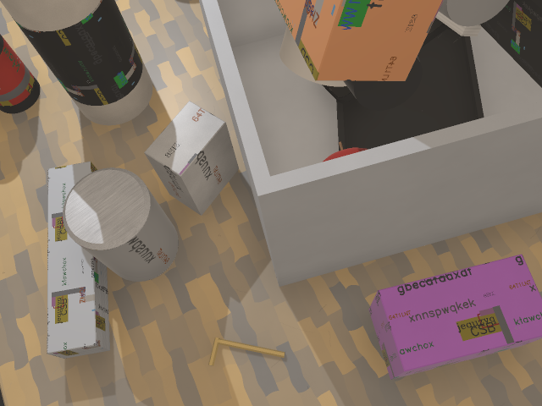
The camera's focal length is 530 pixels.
Query: Need to know the nearer one: the can @ (120,224) or the spot at pixel (181,87).
Result: The can @ (120,224) is nearer.
Query: Kindly provide the distance between the hex key @ (242,347) and the box @ (73,278). Use centimetres.
Result: 16.9cm or so.
Query: camera distance: the spot at pixel (423,118) less than the spot at pixel (36,10)? Reply YES or NO.
Result: NO
Query: Relative to the camera, is the box @ (73,278) nearer than the spot at pixel (411,176)? Reply YES or NO.
Result: NO
Query: What's the z-distance of the hex key @ (242,347) from the camera, in centimetres?
Result: It's roughly 49.0cm from the lens.
Query: For this image, determine the depth of the spot at pixel (124,260). Use centimetres.
Result: 45.9cm.
Query: Which is closest to the camera between the spot at pixel (347,15) and the spot at pixel (138,27)?
Result: The closer one is the spot at pixel (347,15).
